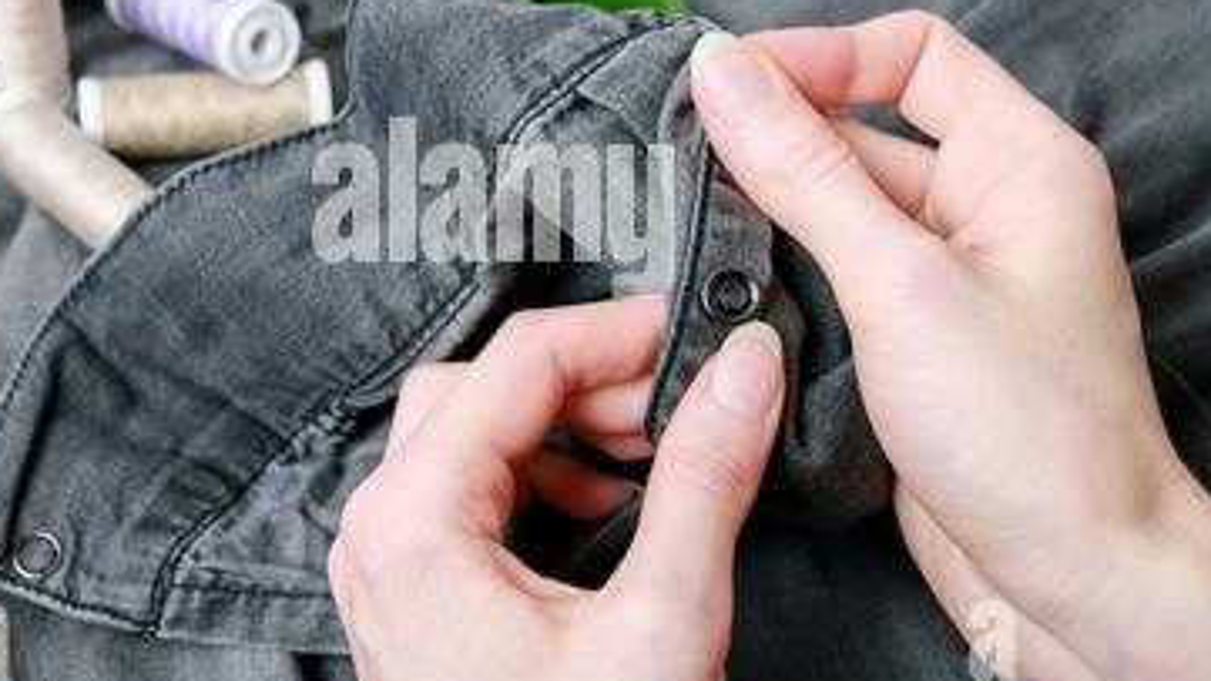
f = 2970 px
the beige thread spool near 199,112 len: 6.6 cm
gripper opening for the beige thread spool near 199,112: 2.0 cm
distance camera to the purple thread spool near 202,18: 78.6 cm
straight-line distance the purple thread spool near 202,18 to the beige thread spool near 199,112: 2.6 cm
